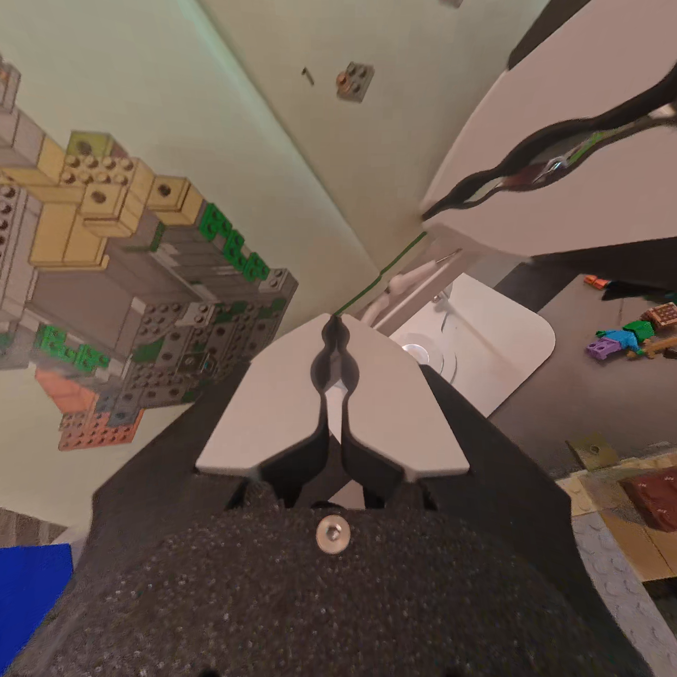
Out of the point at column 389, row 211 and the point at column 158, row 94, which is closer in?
the point at column 158, row 94

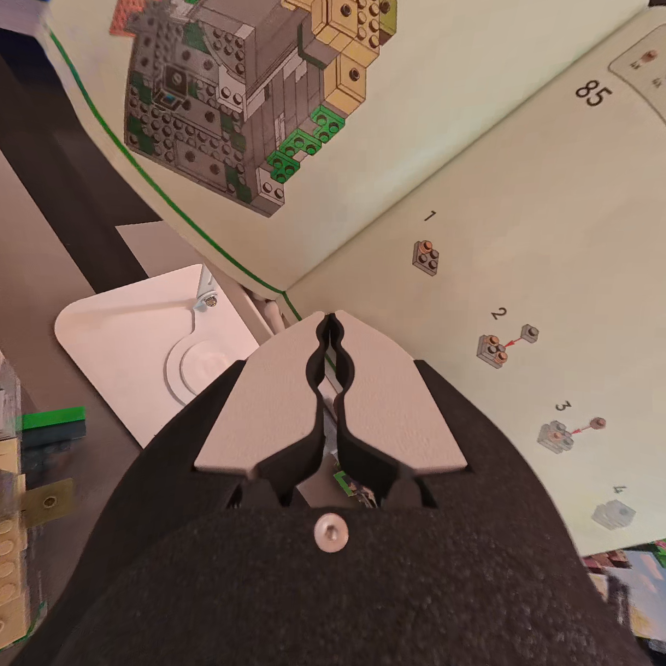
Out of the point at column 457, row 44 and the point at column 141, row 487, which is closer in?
the point at column 141, row 487

